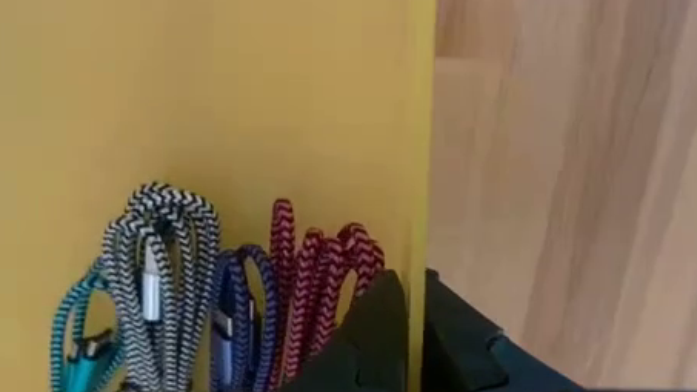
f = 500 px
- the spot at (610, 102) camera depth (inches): 5.3
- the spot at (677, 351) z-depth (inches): 5.8
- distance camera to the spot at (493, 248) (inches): 5.9
